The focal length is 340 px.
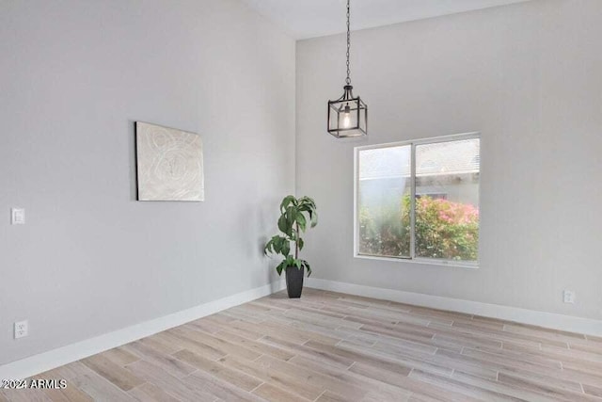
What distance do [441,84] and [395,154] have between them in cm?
100

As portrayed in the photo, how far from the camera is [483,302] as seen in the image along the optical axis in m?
3.89

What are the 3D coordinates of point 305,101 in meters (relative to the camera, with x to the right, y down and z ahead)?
(0.06, -1.50, 5.14)

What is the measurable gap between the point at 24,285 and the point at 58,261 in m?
0.26

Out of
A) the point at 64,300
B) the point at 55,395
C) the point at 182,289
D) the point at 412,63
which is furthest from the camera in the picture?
the point at 412,63

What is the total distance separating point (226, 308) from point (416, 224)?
8.48ft

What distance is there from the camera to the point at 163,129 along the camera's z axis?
11.0 feet

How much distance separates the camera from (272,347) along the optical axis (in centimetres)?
301

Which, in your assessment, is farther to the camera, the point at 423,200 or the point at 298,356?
the point at 423,200

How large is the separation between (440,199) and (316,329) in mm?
2197

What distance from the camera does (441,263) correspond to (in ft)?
13.8

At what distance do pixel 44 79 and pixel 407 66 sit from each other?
3819 millimetres

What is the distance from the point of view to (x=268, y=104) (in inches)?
186

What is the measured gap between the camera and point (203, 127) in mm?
3807

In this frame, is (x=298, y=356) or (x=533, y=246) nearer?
(x=298, y=356)

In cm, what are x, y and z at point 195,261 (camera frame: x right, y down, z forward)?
(-116, 66, 374)

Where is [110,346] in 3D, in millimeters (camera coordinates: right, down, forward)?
(-1641, 1256, 2945)

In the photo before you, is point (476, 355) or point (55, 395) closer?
point (55, 395)

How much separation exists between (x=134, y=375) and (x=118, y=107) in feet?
7.21

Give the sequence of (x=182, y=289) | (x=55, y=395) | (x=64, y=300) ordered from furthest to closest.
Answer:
(x=182, y=289), (x=64, y=300), (x=55, y=395)

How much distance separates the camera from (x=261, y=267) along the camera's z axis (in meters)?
4.63

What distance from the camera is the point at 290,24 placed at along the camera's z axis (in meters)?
4.68

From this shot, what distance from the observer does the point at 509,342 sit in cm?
316
